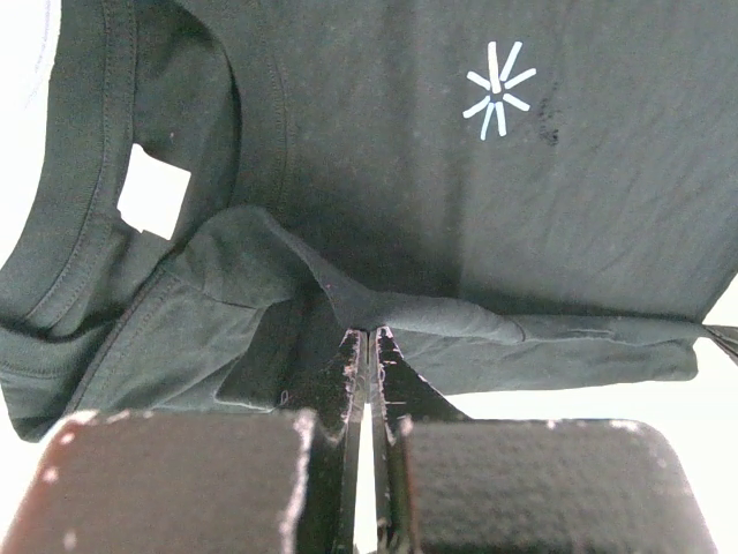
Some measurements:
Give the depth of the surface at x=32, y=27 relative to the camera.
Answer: 15.0 centimetres
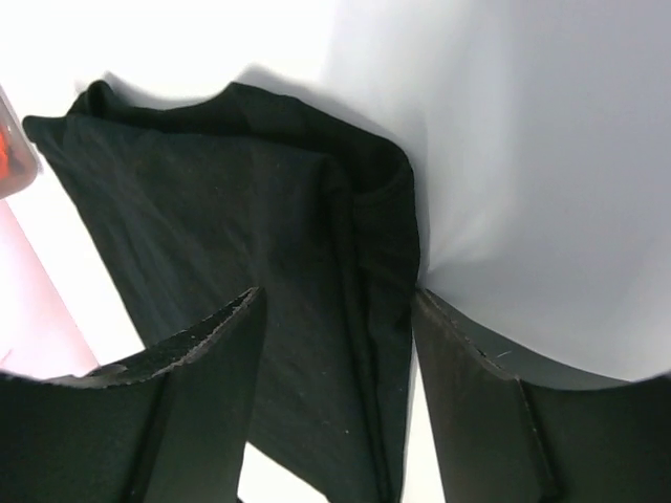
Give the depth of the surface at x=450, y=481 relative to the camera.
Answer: 10.7 centimetres
